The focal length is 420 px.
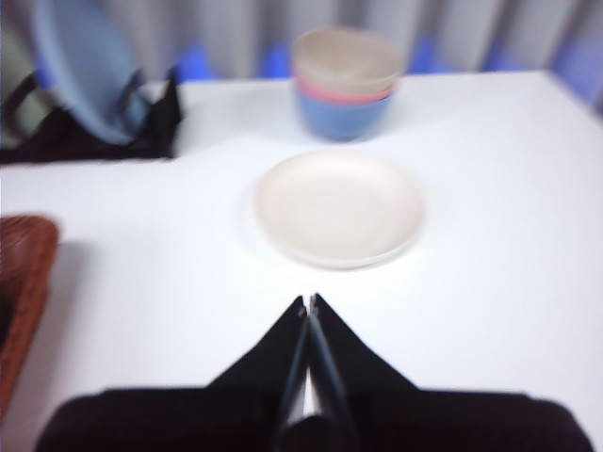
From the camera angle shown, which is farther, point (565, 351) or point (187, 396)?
point (565, 351)

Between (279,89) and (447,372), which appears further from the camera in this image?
(279,89)

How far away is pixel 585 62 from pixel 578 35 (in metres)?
0.054

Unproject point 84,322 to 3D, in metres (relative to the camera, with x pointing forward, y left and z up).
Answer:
(0.397, 0.209, -0.091)

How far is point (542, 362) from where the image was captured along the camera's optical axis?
382 mm

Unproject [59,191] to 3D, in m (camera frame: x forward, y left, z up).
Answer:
(0.535, 0.312, 0.042)

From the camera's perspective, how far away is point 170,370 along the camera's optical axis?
0.365 metres

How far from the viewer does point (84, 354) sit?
0.373m

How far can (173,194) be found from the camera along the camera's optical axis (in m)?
0.540

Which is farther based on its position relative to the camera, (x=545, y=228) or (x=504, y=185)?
(x=504, y=185)

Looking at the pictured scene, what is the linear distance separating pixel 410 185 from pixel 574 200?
22.1 centimetres

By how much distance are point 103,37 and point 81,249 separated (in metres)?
0.316

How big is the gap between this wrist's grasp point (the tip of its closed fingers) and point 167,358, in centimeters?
28.5

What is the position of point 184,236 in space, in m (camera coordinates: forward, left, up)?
(0.484, 0.142, -0.014)

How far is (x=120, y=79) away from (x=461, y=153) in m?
0.504

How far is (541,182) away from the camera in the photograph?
1.900 ft

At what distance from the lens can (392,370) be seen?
0.088m

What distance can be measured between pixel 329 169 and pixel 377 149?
4.01 inches

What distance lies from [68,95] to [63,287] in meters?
0.214

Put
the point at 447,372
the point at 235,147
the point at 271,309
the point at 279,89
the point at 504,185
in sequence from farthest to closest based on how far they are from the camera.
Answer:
the point at 279,89 → the point at 235,147 → the point at 504,185 → the point at 271,309 → the point at 447,372

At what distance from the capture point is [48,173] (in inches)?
22.15

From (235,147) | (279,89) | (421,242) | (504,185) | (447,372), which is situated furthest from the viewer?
(279,89)

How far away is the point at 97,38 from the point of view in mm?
582

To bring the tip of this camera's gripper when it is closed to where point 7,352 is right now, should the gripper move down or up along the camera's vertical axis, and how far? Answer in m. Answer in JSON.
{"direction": "down", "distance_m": 0.065}

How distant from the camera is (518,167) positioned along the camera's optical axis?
60.5 cm

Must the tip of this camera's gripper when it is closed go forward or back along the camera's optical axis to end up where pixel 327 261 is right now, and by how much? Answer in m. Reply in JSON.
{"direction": "forward", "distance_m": 0.297}

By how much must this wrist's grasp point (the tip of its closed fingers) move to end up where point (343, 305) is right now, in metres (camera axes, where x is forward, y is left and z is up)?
(0.286, -0.034, -0.054)
